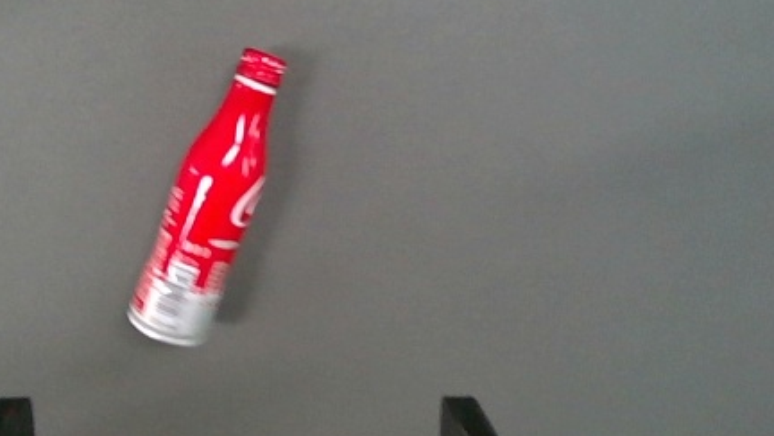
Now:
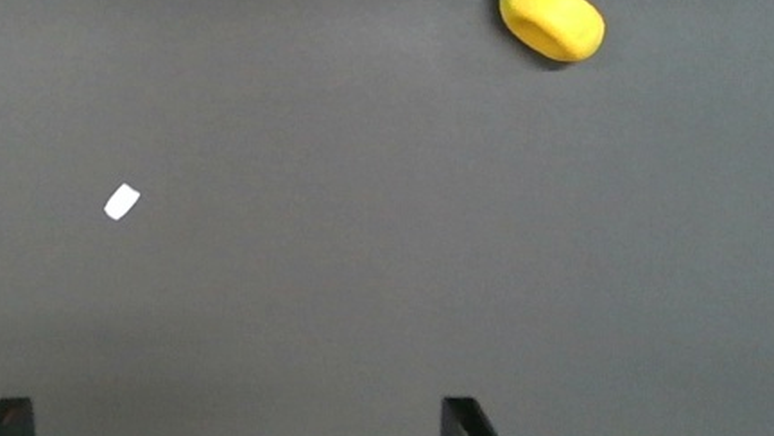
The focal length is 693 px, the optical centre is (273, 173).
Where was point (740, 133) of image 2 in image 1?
out of view
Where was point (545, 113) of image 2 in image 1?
out of view
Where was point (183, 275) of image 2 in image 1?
[305, 239]
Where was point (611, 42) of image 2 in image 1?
out of view
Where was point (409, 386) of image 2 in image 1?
[619, 268]
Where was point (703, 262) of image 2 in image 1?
out of view
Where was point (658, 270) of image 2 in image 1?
out of view
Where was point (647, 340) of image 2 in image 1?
out of view
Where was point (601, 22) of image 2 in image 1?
out of view
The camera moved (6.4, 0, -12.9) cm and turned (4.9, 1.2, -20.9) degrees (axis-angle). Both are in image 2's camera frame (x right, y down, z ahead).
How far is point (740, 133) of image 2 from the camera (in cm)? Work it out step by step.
Match in image 1: out of view, so can't triangulate
Depth ≈ 57.8 cm
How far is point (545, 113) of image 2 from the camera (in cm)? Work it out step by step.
Match in image 1: out of view, so can't triangulate
Depth ≈ 57.9 cm
